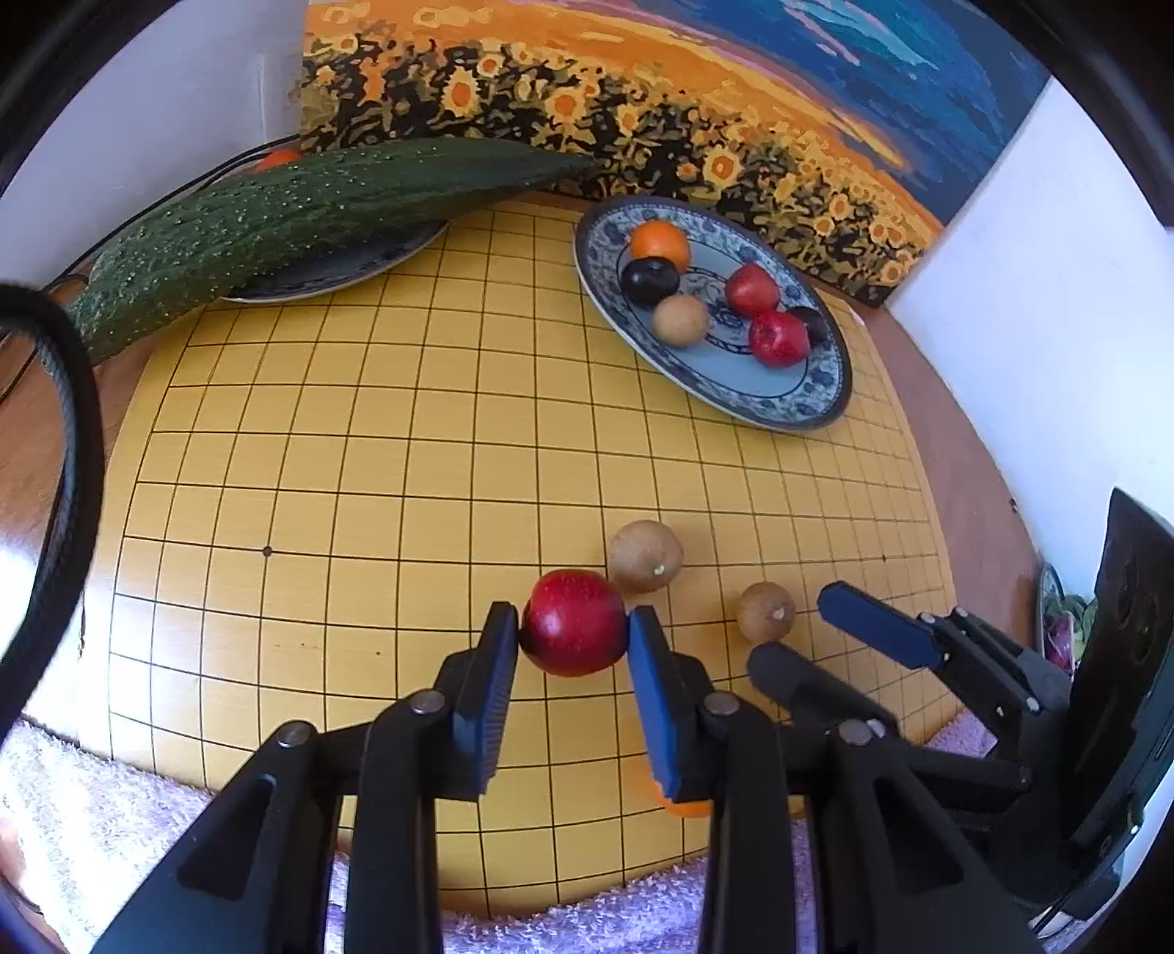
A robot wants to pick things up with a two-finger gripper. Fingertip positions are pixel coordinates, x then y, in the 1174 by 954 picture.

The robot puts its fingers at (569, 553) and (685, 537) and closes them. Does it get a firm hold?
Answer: Yes

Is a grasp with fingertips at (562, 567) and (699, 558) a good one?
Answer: Yes

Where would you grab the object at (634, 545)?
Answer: [[600, 506], [669, 619]]

